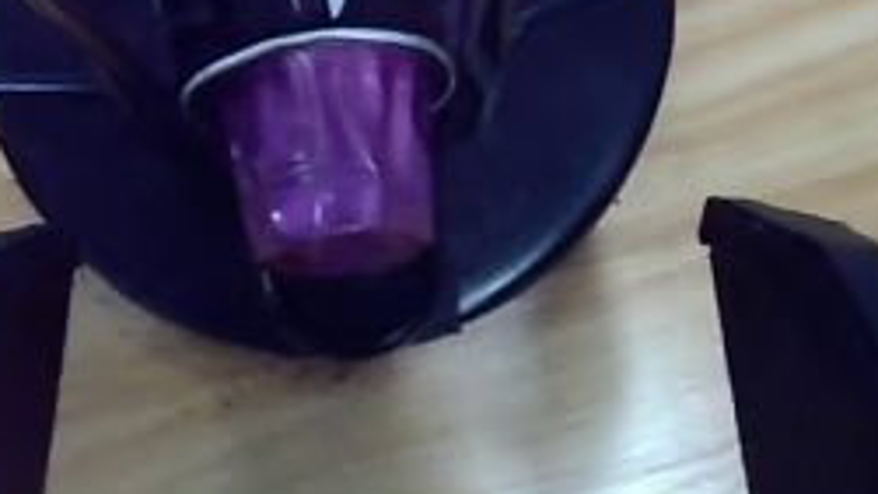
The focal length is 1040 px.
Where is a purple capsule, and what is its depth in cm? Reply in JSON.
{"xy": [330, 159], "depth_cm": 12.9}
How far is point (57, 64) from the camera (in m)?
0.163
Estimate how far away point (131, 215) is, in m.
0.163
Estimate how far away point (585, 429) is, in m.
0.166
